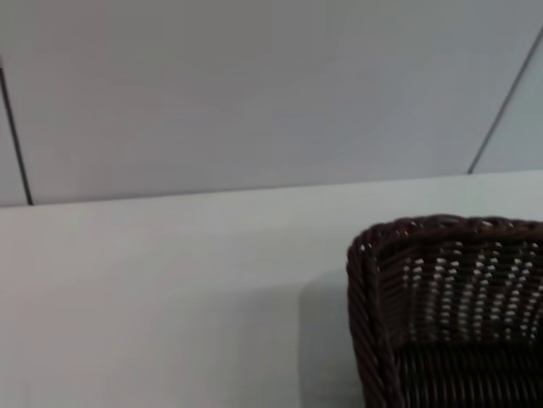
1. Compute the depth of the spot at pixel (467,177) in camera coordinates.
54.6 cm
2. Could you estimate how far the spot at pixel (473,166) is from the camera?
54.0 cm
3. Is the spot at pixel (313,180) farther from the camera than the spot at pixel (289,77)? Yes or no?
yes
